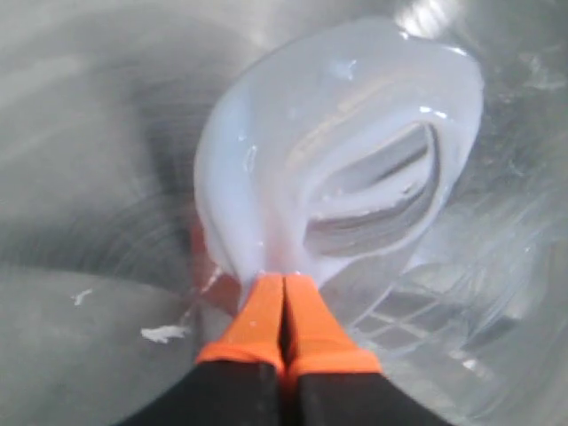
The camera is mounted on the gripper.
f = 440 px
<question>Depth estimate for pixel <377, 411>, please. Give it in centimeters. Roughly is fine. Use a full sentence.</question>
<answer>Pixel <377, 411> is at a depth of 6cm.</answer>
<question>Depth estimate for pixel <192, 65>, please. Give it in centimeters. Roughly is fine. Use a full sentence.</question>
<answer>Pixel <192, 65> is at a depth of 10cm.</answer>
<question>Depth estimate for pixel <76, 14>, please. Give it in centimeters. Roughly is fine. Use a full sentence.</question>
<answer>Pixel <76, 14> is at a depth of 10cm.</answer>
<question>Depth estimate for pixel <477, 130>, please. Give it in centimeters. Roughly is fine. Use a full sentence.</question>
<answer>Pixel <477, 130> is at a depth of 12cm.</answer>
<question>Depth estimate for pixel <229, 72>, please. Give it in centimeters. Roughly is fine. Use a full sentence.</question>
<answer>Pixel <229, 72> is at a depth of 11cm.</answer>
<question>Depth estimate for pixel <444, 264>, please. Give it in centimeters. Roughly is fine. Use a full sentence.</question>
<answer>Pixel <444, 264> is at a depth of 14cm.</answer>
